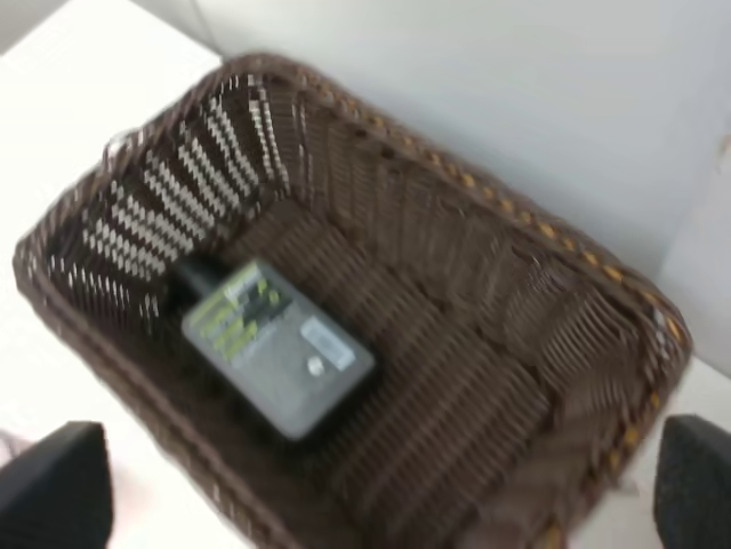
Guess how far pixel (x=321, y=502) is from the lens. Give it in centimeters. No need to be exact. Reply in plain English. Along the camera's viewing axis, pixel (x=321, y=502) is 36 centimeters out.
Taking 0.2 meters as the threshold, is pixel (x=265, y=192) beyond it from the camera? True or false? True
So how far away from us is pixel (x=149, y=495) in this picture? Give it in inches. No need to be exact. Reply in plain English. The camera sees pixel (x=149, y=495) at a depth of 15 inches.
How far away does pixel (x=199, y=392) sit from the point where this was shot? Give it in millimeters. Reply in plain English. Pixel (x=199, y=392) appears at a camera distance of 368 millimeters.
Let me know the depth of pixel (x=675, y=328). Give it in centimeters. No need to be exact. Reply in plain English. The depth of pixel (x=675, y=328) is 29 centimeters.
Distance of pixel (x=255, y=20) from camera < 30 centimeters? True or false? False
